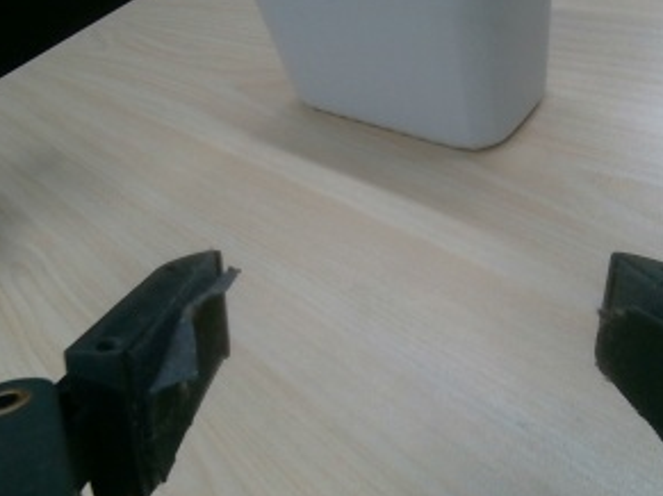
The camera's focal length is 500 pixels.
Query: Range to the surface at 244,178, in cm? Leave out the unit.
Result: 28.0
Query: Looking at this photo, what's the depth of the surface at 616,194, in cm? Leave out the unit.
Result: 19.9
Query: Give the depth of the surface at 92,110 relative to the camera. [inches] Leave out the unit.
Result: 15.4
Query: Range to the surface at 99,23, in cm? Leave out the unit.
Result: 51.5
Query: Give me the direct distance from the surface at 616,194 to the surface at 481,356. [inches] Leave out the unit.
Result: 3.7
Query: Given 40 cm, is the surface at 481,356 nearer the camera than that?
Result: yes
